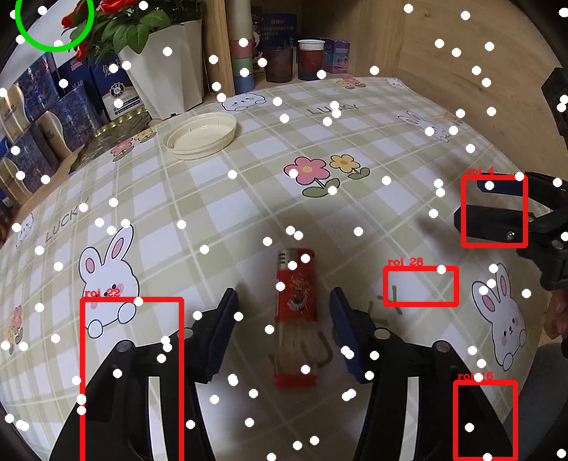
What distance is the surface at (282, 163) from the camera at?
0.203 m.

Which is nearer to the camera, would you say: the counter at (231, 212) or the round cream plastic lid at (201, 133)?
The counter.

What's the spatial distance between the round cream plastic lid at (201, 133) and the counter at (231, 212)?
0.150 m.

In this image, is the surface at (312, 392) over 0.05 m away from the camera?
Yes.

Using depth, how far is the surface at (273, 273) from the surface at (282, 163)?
0.114 m.

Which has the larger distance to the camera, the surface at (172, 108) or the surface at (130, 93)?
The surface at (130, 93).

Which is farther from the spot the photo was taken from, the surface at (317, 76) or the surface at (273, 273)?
The surface at (317, 76).

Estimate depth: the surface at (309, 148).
0.217 m.

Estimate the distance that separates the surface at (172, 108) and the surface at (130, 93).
0.251 m.

